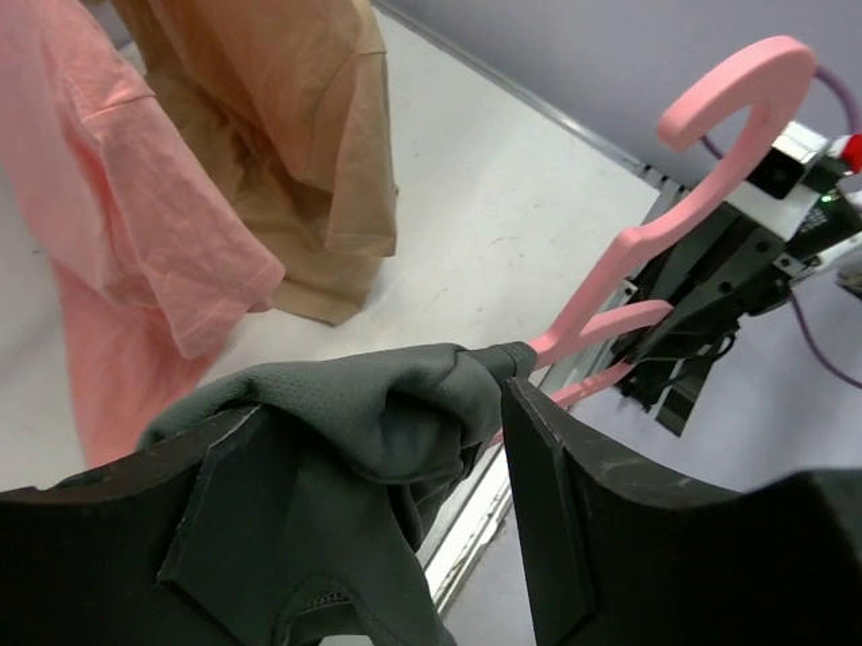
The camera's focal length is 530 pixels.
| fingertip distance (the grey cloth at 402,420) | 0.5 inches |
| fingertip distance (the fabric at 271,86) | 15.9 inches |
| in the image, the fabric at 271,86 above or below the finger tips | above |
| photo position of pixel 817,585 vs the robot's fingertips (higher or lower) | lower |
